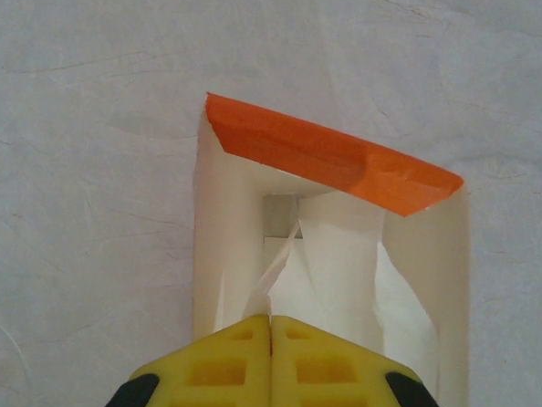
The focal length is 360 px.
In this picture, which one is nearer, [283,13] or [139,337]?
[139,337]

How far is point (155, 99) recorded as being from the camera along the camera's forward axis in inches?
7.75

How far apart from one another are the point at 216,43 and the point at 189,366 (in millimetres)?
184

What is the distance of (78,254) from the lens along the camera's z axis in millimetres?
184

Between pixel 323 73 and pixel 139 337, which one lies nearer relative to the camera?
pixel 139 337

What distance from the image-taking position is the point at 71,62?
19.4 cm

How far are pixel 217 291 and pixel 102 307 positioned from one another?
0.196 ft

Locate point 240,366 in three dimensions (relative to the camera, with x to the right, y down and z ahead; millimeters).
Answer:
(-6, 32, 70)

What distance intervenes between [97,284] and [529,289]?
242 mm

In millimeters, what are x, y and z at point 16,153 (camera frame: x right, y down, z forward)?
(-135, -26, 185)

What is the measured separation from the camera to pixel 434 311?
20.3 cm

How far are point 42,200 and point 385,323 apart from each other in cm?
19.6

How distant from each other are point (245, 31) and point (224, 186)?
0.093 metres

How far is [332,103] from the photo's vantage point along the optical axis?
0.684 ft

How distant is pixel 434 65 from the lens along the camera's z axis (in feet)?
0.717

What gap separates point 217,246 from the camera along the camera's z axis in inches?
7.50

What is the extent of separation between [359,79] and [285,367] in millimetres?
185

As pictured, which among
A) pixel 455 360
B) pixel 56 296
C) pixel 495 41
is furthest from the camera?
pixel 495 41

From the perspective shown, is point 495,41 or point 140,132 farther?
point 495,41

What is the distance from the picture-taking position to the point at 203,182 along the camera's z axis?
19.5 cm

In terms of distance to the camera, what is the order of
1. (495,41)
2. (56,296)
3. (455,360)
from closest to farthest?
(56,296) < (455,360) < (495,41)

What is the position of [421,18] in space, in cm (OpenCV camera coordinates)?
(9.3, -11.4, 22.1)

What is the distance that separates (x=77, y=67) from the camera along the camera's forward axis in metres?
0.194
